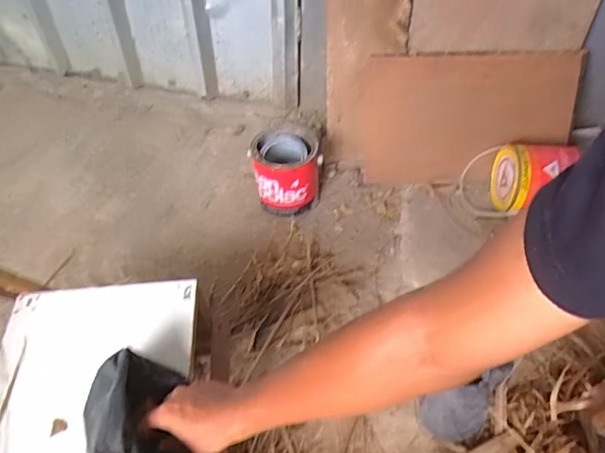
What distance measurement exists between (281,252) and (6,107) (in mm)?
986

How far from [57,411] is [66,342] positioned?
97mm

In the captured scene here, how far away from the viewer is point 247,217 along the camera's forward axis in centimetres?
106.6

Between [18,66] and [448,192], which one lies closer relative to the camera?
[448,192]

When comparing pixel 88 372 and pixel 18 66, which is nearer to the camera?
pixel 88 372

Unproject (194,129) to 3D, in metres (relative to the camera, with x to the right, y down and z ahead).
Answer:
(-0.314, -0.282, 1.315)

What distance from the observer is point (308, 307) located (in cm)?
90.0

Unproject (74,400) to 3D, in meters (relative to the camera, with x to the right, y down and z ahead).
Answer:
(-0.301, 0.230, 0.594)

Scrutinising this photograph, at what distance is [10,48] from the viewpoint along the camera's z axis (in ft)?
4.667

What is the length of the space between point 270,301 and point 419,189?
1.489ft

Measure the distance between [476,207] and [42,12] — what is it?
130.4 cm

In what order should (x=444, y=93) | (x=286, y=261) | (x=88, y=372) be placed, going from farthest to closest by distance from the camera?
(x=444, y=93)
(x=286, y=261)
(x=88, y=372)

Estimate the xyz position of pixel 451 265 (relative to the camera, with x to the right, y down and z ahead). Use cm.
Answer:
(31.5, 8.2, 95.4)

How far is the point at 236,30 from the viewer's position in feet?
4.012

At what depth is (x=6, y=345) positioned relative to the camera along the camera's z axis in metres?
0.644

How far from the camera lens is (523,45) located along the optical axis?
97.7 centimetres

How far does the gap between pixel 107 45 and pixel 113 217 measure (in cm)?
56.8

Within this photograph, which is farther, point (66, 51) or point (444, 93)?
point (66, 51)

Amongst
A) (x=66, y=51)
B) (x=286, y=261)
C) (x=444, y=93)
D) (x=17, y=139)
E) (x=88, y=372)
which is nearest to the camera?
(x=88, y=372)

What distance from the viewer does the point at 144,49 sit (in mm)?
1295

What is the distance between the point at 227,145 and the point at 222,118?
0.116m

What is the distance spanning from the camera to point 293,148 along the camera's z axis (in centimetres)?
104.1

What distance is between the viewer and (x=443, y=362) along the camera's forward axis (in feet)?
1.045
